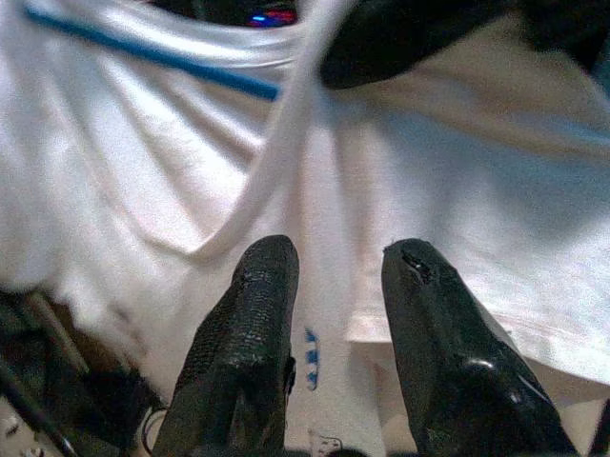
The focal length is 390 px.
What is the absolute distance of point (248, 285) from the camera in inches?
2.88

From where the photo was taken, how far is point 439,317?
6.7cm

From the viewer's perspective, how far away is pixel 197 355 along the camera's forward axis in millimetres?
63

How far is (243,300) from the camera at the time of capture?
0.07 meters

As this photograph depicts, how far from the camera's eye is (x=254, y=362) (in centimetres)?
6.0

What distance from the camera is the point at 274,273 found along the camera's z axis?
77mm

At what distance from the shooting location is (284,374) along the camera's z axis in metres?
0.06

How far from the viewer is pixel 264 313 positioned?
0.07 m

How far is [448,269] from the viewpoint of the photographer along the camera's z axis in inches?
3.09
